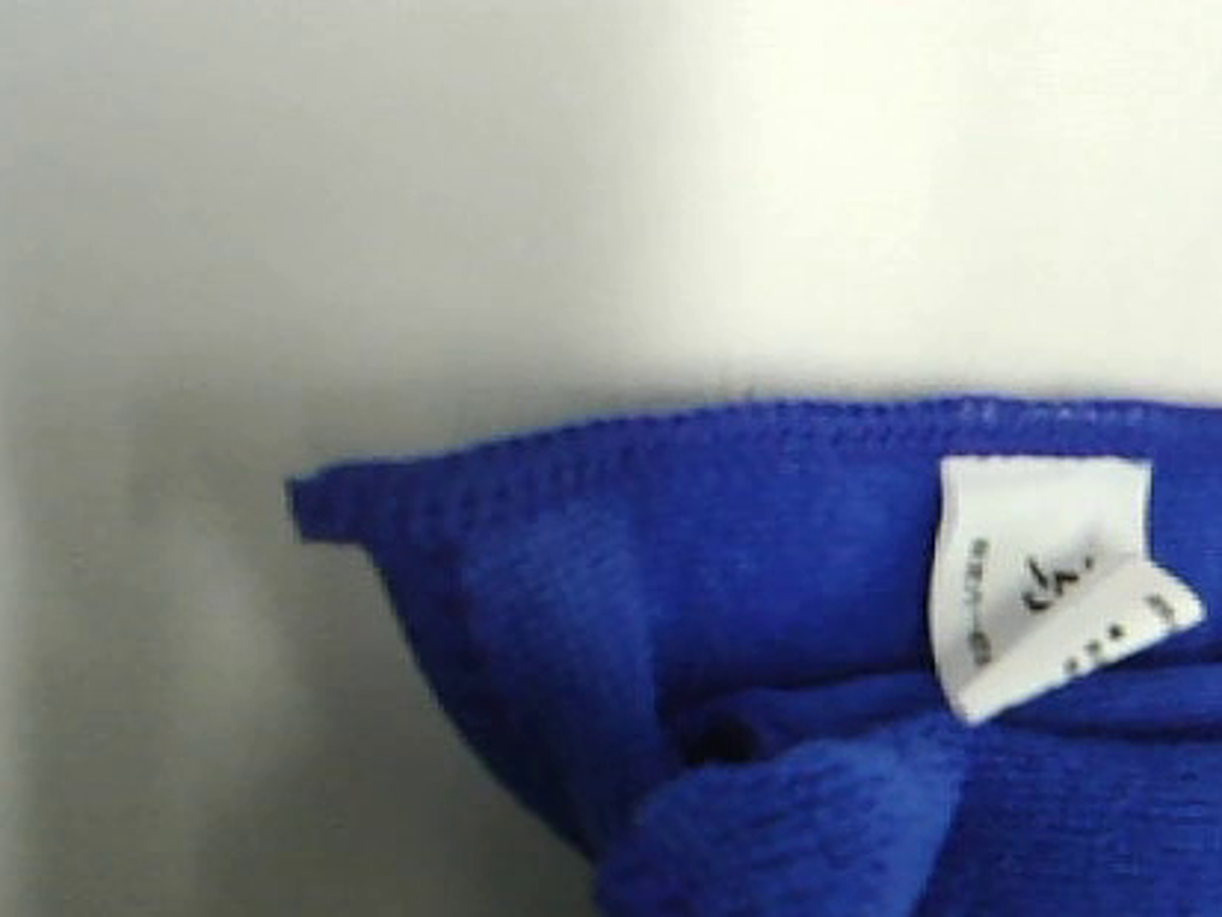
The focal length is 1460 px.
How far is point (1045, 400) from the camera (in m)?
0.149
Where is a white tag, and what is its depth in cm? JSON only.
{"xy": [1048, 590], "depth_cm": 14.6}
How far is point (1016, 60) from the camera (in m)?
0.147
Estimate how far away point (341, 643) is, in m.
0.122
